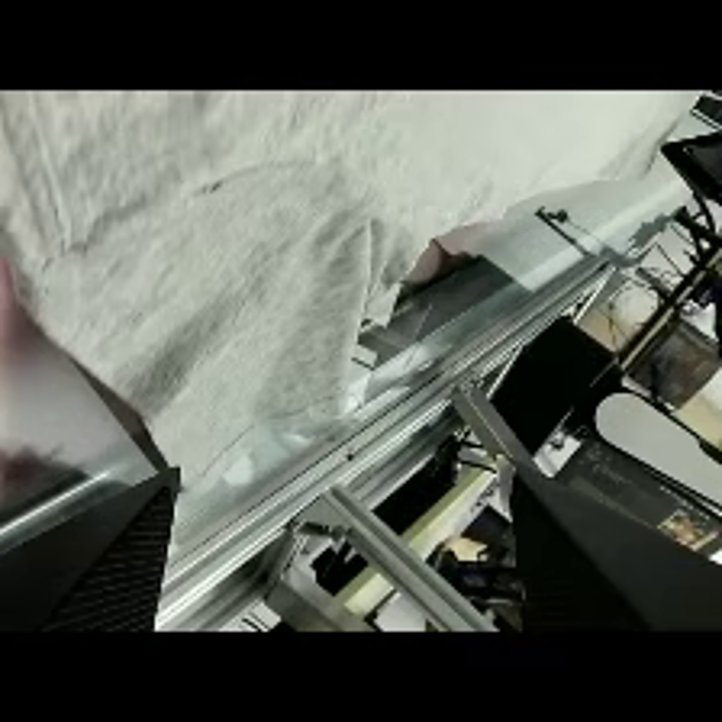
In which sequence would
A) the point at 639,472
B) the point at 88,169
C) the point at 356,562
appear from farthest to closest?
the point at 639,472, the point at 356,562, the point at 88,169

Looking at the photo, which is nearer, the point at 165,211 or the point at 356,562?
the point at 165,211

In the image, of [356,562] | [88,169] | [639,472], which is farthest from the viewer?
[639,472]

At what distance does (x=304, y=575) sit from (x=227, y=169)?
42.9 cm

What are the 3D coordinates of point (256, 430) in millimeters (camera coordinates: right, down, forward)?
(-41, 29, 399)

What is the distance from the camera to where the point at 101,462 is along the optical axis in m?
0.328

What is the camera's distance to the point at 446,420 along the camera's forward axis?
791 millimetres

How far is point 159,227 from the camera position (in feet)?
0.735

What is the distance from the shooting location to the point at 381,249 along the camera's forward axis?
13.58 inches

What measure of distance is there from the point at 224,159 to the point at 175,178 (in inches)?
0.69

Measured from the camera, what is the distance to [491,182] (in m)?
0.409

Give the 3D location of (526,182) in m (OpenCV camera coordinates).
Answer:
(0.112, -0.113, 0.455)

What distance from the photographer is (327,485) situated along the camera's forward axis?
531 millimetres

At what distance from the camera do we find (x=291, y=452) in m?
0.479

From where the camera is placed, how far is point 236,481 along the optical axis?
0.436m

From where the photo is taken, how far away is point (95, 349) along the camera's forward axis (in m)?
0.243

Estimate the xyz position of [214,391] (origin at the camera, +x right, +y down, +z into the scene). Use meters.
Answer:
(-0.052, 0.008, 0.327)

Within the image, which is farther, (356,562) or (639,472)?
(639,472)

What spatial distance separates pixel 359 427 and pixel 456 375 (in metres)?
0.140

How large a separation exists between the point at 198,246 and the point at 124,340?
0.039 m

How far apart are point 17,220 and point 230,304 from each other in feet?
0.356

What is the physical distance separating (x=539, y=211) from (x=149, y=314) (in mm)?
429
